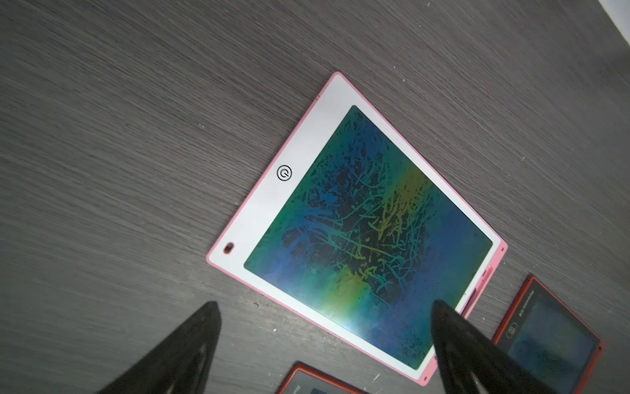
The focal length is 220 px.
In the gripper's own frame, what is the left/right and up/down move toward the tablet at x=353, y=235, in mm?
34 mm to the right, then 45 mm down
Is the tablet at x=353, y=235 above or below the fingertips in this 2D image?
Above
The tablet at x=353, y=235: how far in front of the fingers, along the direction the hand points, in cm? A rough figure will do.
Roughly 11 cm
